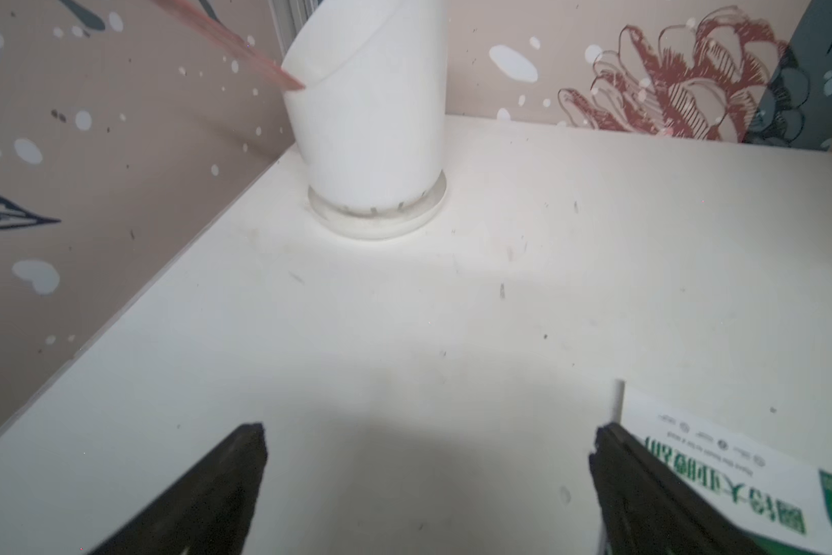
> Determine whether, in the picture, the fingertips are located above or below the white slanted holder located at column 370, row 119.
below
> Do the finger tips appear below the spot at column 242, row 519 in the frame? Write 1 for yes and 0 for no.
0
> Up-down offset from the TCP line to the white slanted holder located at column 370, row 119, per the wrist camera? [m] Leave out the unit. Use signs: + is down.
-0.057
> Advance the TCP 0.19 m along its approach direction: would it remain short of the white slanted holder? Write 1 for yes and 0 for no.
0
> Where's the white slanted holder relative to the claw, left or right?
left
